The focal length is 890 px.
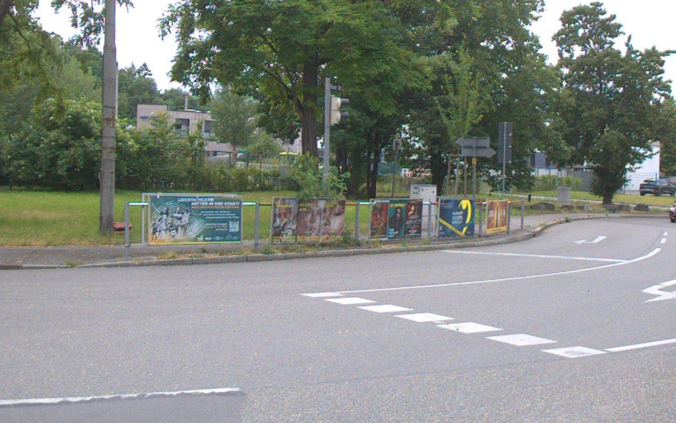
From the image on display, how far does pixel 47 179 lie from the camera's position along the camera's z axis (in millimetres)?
39671

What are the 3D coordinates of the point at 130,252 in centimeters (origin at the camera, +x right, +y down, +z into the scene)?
(-387, 72, 1664)

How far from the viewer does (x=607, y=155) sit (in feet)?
173

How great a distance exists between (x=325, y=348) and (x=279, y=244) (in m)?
11.0

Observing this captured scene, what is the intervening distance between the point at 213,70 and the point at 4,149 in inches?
698

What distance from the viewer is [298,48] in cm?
2447

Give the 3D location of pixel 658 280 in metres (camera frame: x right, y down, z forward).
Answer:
(4.88, 1.00, 13.75)

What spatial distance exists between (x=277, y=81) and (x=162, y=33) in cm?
469

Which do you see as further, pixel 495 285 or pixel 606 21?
pixel 606 21

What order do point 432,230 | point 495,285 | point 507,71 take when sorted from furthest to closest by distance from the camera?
point 507,71 → point 432,230 → point 495,285

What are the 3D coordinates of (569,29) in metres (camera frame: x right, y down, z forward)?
(14.72, -11.06, 56.54)

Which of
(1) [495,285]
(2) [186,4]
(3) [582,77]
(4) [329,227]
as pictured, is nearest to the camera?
(1) [495,285]

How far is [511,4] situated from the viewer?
4220cm

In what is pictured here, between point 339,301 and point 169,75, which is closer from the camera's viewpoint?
point 339,301

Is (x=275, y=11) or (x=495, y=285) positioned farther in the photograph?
(x=275, y=11)

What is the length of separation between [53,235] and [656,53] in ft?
142

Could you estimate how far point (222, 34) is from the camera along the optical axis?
2288cm

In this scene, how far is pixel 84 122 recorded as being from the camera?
3634 centimetres

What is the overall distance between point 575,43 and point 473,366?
53.1 m

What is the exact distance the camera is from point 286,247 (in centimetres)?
1791

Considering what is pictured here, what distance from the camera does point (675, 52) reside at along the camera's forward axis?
52.8m

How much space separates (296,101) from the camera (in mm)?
24663

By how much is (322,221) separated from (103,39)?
8512 millimetres
